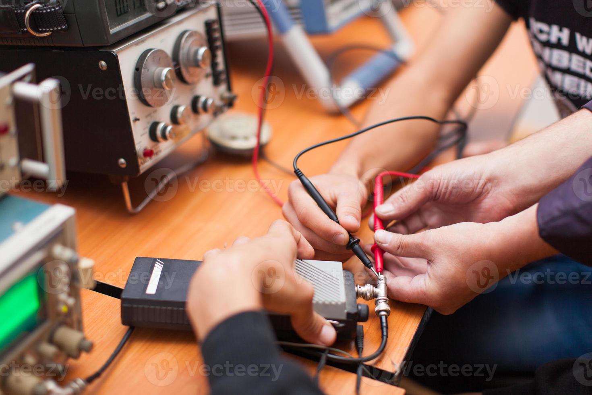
distance camera the red multimeter probe at (379,221)
Answer: Somewhere near 684 millimeters.
Estimate the distance from the camera to the black electronic device at (172,287).
Answer: Somewhere near 593 millimeters.
How far away does the white round object sit from the point where this was shot?
Answer: I'd estimate 843 millimeters.
What distance separates the bnc connector at (376,295) from the camera?
Answer: The bnc connector at (376,295) sits about 619 millimeters away.
The spot at (441,98) is how far from the camera?
Answer: The camera is 877 millimeters from the spot at (441,98).
Does the camera see the spot at (296,296) at a greater distance than the spot at (435,92)? Write 1 for yes and 0 for no.
Answer: 0
Camera distance of the spot at (76,56)?
Answer: About 661 millimeters from the camera.
How far do you reckon the spot at (435,92) is from the black electronic device at (172,287)?
Answer: 437 millimeters
